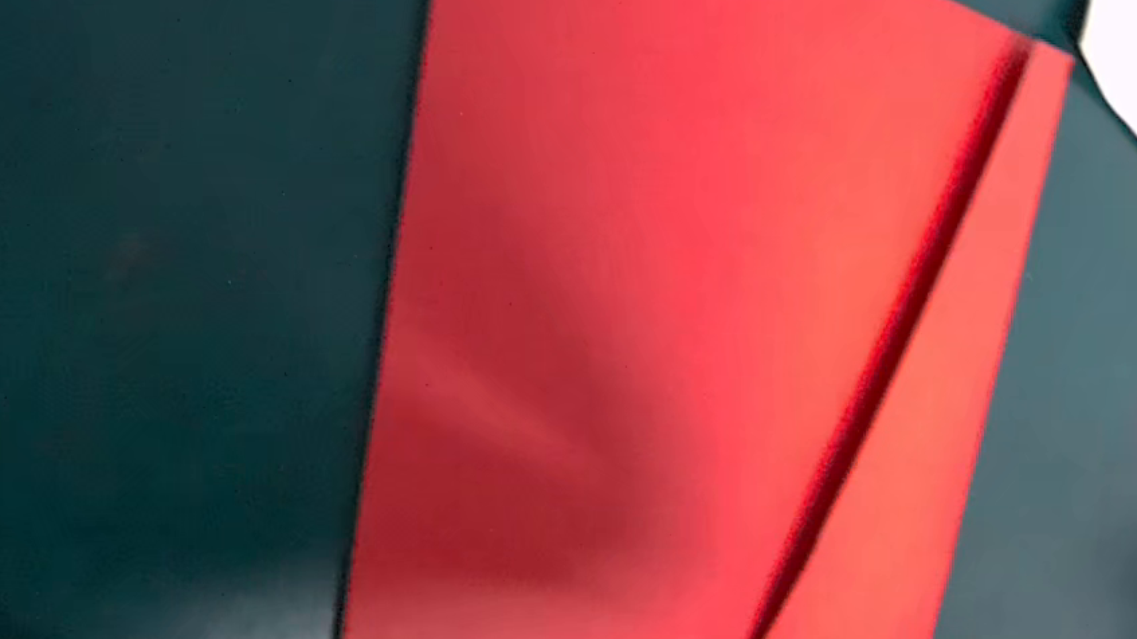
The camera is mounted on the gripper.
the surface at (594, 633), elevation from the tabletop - 0.00 m.
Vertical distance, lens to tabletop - 0.08 m.
